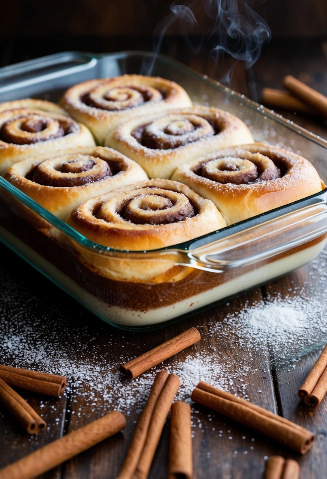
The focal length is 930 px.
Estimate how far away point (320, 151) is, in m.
0.622
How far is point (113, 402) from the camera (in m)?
0.502
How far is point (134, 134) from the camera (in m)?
0.656
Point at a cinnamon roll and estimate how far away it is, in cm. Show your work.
Location: (142, 228)
Edges: (73, 245), (217, 210)
Apparent span = √((217 − 73)² + (245 − 210)²) = 148 px
Actual span ≈ 8.6 cm
Depth = focal length × actual span / apparent span = 930 × 8.6 / 148 = 54.0 cm
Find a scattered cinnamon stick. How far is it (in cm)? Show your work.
Location: (255, 417)
Edges: (194, 389), (311, 444)
Apparent span = √((311 − 194)² + (444 − 389)²) = 129 px
Actual span ≈ 6.7 cm
Depth = focal length × actual span / apparent span = 930 × 6.7 / 129 = 48.3 cm
